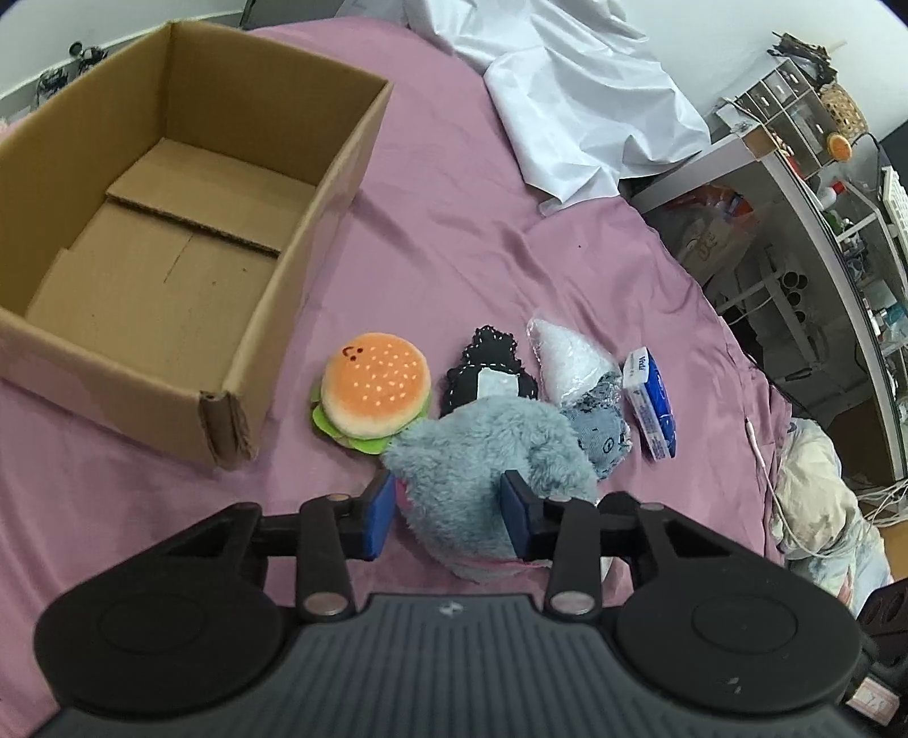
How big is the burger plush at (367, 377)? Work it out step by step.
Physical size ≈ 4.6 cm
Endpoints: (344, 346), (404, 426)
Size in the image = √((404 − 344)² + (426 − 346)²) = 100 px
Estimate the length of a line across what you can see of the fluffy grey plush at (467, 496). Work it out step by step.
Physical size ≈ 8.5 cm
Endpoints: (408, 528), (576, 437)
Size in the image = √((576 − 408)² + (528 − 437)²) = 191 px
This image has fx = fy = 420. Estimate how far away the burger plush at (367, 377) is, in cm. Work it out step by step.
Distance = focal length × physical size ÷ size in the image = 420 × 4.6 ÷ 100 = 19.3 cm
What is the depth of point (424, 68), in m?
0.399
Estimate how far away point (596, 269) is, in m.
0.379
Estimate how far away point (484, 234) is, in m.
0.312
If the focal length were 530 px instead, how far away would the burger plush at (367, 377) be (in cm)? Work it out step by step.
Distance = focal length × physical size ÷ size in the image = 530 × 4.6 ÷ 100 = 24.4 cm
